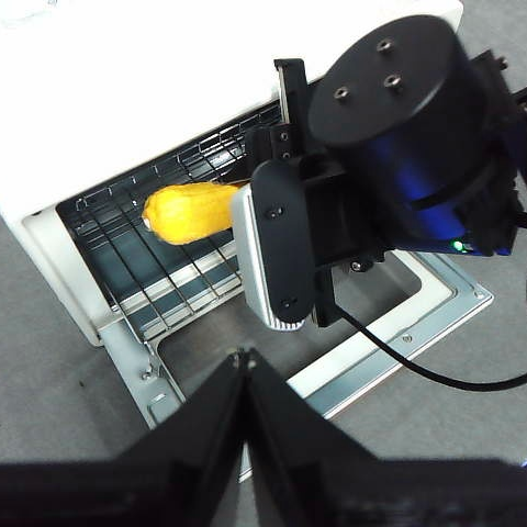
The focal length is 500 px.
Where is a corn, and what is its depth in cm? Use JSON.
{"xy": [183, 213], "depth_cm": 26.7}
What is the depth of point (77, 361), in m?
0.444
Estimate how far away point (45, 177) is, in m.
0.289
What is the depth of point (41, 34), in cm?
37.2
